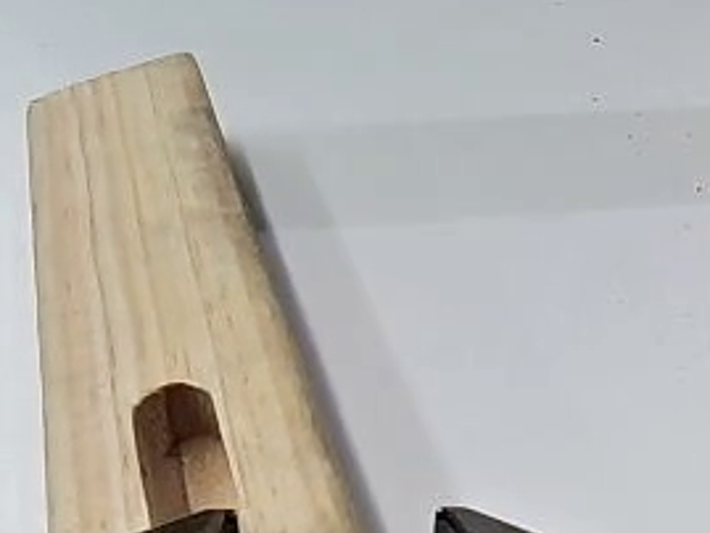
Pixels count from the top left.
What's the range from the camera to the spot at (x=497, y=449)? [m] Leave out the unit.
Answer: 0.13
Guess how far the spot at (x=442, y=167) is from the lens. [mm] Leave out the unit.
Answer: 188
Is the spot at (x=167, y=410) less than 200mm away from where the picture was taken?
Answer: Yes
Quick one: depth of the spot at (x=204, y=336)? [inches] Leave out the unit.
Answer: 5
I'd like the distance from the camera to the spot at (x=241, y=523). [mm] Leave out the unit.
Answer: 100
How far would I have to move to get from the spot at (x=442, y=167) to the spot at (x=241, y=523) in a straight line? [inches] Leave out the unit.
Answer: 4
